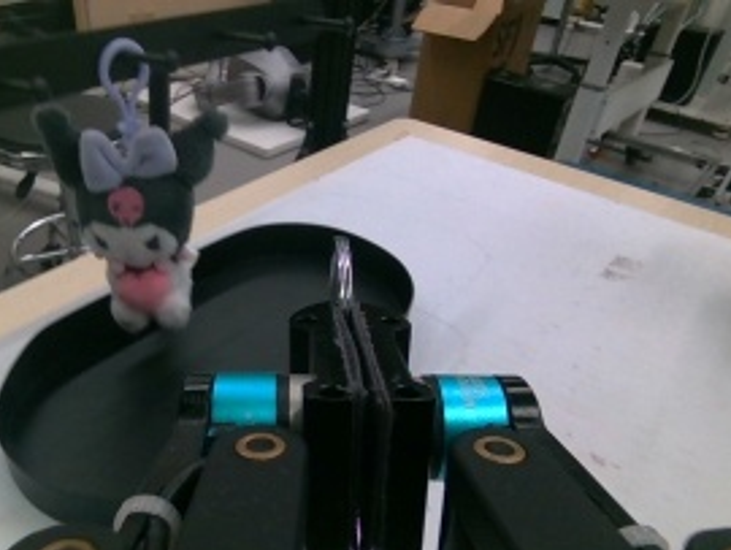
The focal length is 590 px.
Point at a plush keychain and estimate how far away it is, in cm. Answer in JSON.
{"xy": [128, 177], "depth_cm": 29.5}
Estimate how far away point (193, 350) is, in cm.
38.8
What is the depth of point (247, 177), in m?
2.12
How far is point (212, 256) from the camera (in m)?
0.44
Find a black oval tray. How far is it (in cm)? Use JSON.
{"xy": [93, 383], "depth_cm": 35.7}
